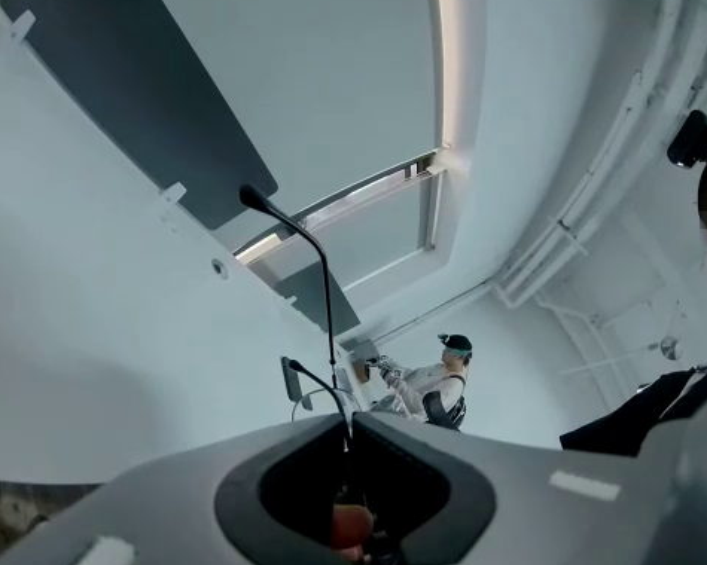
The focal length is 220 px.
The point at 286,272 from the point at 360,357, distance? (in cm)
131.8 centimeters

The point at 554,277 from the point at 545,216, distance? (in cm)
97.7 centimeters

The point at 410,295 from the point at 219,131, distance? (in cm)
164.9 centimeters

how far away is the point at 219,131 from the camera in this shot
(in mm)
410 millimeters.

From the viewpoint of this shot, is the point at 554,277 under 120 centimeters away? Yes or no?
No

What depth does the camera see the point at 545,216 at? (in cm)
Looks like 156.7 centimeters.

